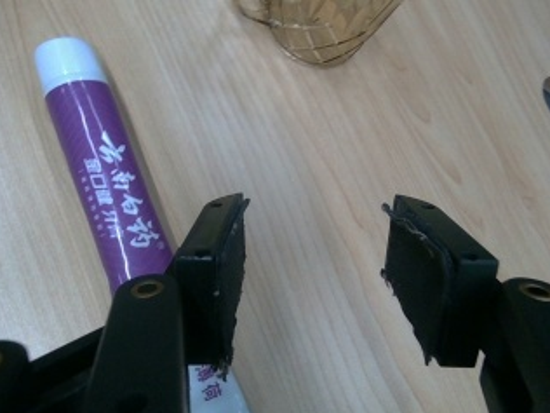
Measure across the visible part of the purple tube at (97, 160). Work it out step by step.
Actual size ≈ 2.7 cm
Edge pixels: (69, 170), (130, 149)
Apparent size = √((130 − 69)² + (170 − 149)²) = 65 px
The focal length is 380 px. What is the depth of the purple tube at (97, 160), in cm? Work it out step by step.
Depth = focal length × actual size / apparent size = 380 × 2.7 / 65 = 15.8 cm
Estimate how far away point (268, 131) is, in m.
0.23
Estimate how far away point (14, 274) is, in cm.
16.6
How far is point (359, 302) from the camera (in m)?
0.22
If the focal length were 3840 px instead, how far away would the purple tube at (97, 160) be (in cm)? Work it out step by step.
Depth = focal length × actual size / apparent size = 3840 × 2.7 / 65 = 159.5 cm
